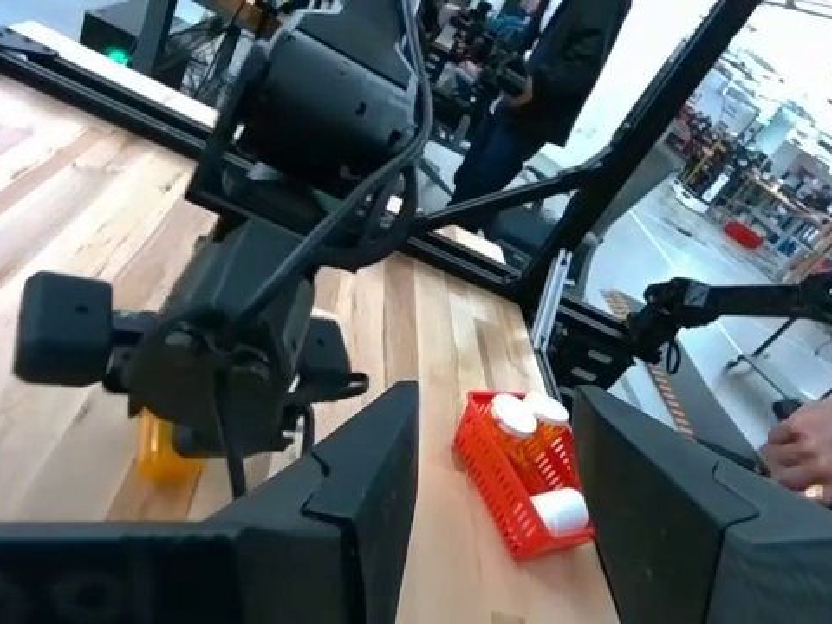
[request] To bring the round white cap at column 512, row 415 within the gripper's grasp, should the gripper travel toward the camera image's right side?
[reply] Yes.
[request] To place a caption next to the round white cap at column 512, row 415 inside the gap between the round white cap at column 512, row 415 and the gripper, should it sit to the right or left of the round white cap at column 512, row 415?
[reply] Left.
